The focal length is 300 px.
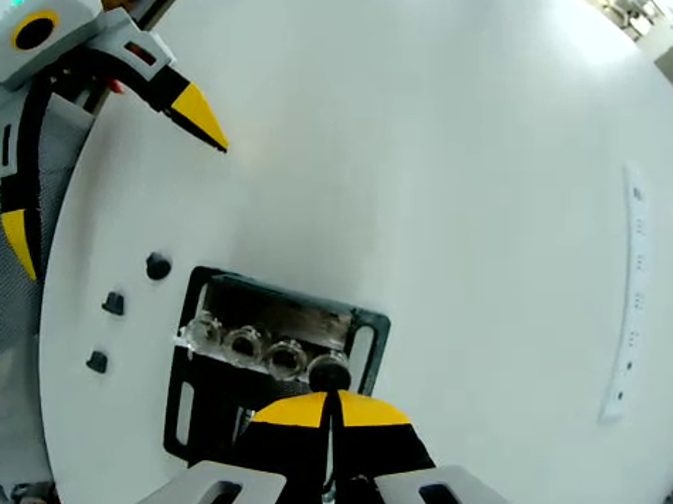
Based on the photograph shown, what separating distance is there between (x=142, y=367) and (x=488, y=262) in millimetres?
280

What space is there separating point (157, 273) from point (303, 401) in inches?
6.13

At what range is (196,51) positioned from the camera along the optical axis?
0.731 ft

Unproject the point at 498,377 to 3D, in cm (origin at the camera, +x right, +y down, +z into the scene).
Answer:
(12.8, 9.8, 19.7)

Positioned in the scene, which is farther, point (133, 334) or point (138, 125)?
point (138, 125)

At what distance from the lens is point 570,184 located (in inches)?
8.67

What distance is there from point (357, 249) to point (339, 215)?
2.7 cm

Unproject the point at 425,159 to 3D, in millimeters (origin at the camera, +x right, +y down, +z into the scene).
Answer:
(69, -71, 216)

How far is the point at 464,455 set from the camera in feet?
0.62

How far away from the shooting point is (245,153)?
0.21 meters

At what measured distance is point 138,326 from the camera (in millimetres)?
192

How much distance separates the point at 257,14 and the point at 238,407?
13.74 inches

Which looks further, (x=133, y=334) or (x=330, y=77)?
(x=330, y=77)

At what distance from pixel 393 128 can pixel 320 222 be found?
95 mm

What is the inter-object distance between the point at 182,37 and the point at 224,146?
188 mm

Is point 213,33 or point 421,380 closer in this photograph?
point 421,380

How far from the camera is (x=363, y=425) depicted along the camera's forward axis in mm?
76

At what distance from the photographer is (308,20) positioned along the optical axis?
231 millimetres

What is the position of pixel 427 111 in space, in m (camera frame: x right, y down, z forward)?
(0.076, -0.116, 0.222)

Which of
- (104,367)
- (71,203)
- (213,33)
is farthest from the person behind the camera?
(213,33)

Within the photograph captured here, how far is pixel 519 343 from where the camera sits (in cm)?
20.1

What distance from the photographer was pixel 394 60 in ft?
0.75

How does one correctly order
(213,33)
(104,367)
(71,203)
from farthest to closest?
(213,33) > (71,203) > (104,367)
